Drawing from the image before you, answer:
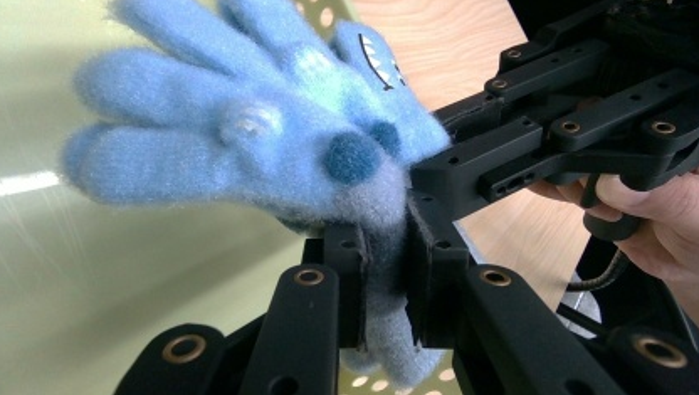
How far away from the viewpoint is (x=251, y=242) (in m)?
0.203

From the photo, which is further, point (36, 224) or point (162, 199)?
point (36, 224)

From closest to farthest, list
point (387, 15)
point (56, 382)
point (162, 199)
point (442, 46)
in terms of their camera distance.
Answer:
point (162, 199) < point (56, 382) < point (387, 15) < point (442, 46)

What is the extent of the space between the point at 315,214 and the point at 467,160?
51mm

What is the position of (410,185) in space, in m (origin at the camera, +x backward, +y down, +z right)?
(-0.107, -0.003, 0.018)

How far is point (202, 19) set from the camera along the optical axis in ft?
0.282

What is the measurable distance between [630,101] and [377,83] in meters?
0.079

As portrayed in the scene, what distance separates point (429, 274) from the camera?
0.072 meters

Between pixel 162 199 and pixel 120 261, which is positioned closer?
pixel 162 199

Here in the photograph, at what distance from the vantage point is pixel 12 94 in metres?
0.155

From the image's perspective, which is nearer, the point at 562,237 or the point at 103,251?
the point at 103,251

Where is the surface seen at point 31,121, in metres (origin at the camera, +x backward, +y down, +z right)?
(-0.157, -0.033, -0.138)

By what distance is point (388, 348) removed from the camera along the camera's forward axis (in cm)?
9.0

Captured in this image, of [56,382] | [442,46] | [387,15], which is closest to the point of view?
[56,382]

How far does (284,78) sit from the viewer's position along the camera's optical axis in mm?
91

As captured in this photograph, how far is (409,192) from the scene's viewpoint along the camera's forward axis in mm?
101

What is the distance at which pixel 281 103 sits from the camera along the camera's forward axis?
85 mm

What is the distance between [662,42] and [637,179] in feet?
0.168

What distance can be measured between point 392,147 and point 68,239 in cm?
14.5

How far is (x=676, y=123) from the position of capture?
0.102 m

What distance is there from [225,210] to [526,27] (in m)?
0.677

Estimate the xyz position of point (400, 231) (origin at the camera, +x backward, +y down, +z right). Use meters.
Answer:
(-0.088, 0.008, 0.012)

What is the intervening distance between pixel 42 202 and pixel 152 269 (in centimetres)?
5.2
